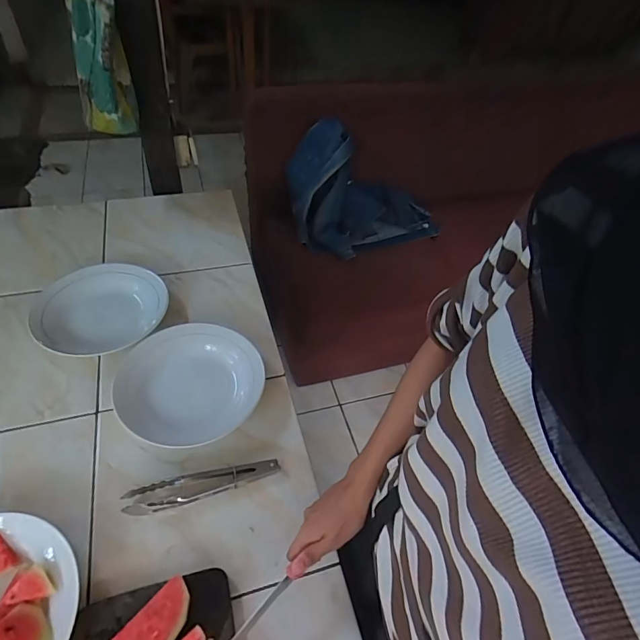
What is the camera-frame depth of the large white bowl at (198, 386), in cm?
68.8
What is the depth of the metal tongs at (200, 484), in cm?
59.0
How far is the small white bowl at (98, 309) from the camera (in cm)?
75.9
